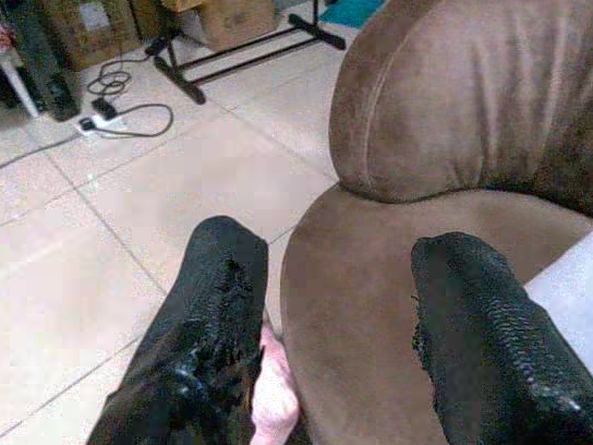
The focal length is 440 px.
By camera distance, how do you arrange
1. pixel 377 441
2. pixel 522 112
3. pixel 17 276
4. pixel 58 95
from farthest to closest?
pixel 58 95 → pixel 17 276 → pixel 522 112 → pixel 377 441

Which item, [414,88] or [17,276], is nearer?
[414,88]

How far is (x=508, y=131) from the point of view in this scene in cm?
60.1

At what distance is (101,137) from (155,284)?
62.5 centimetres

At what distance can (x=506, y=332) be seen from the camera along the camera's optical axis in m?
0.07

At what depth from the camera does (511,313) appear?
0.07 metres

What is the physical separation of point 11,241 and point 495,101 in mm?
1153

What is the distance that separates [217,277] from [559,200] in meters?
0.69

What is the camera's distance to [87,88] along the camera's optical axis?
5.269 ft

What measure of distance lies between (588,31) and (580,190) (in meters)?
0.21

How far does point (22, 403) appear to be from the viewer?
2.852 ft

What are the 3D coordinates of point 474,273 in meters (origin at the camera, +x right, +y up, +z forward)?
(0.031, -0.009, 0.078)

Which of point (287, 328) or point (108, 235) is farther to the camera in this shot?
point (108, 235)

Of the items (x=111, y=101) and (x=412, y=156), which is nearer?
(x=412, y=156)

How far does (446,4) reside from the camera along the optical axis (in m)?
0.54

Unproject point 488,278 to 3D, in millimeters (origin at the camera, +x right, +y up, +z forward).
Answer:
(33, -9, 75)

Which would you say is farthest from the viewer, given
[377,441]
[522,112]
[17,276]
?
[17,276]

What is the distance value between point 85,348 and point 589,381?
3.355 feet

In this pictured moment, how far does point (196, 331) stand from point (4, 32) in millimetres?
1568

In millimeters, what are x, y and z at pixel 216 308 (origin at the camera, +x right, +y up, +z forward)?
(-12, -13, 68)

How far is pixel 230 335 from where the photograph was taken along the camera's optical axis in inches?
2.59

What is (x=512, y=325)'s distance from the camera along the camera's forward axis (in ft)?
0.21

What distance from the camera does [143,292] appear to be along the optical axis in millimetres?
1018
